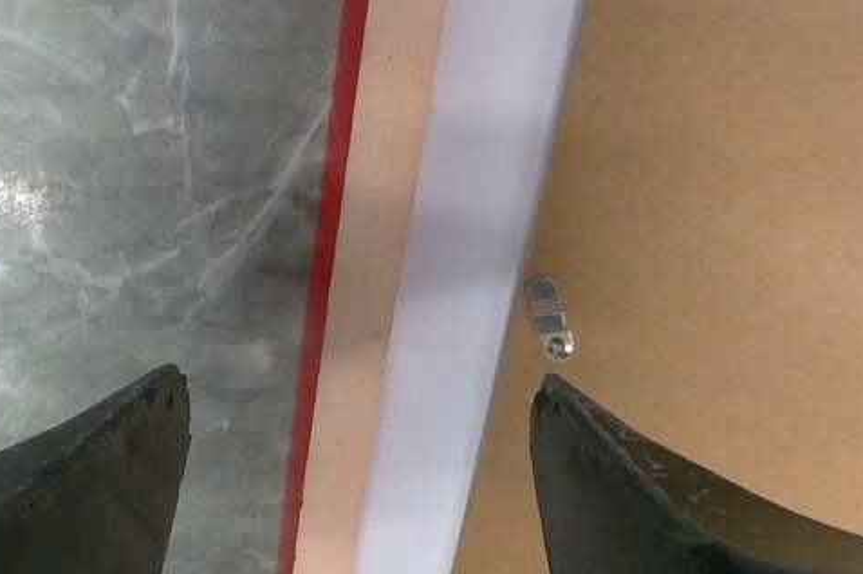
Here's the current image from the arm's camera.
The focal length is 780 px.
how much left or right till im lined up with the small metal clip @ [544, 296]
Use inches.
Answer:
Right by 1.7 inches.
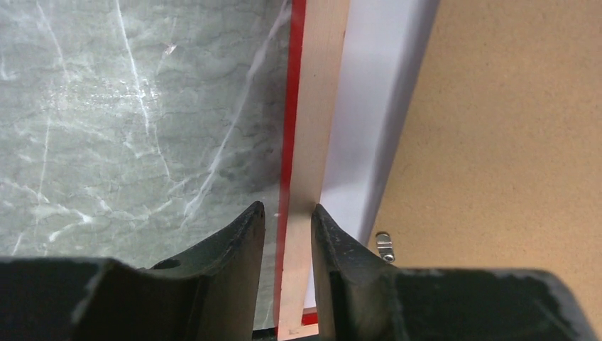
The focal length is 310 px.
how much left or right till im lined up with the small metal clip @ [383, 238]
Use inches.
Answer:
Right by 2.3 inches.
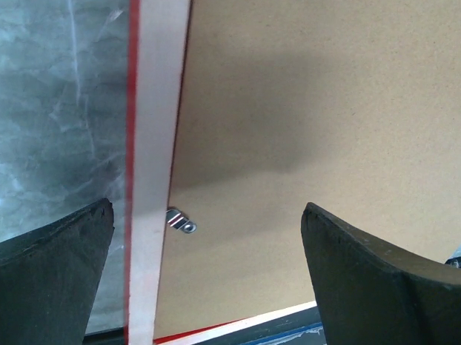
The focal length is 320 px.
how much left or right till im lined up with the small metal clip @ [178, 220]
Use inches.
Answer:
Left by 0.6 inches.
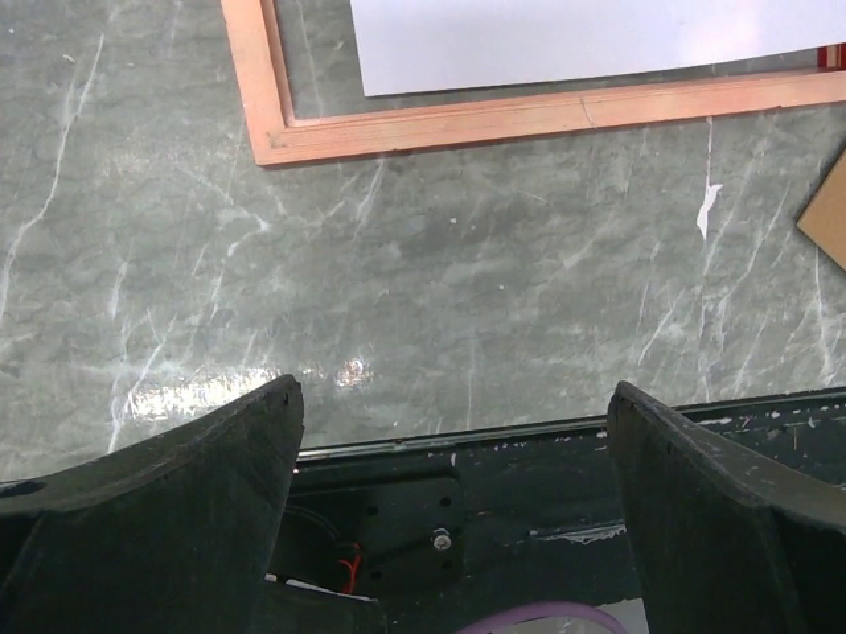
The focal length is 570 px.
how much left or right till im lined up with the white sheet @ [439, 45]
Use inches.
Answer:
Left by 0.6 inches.
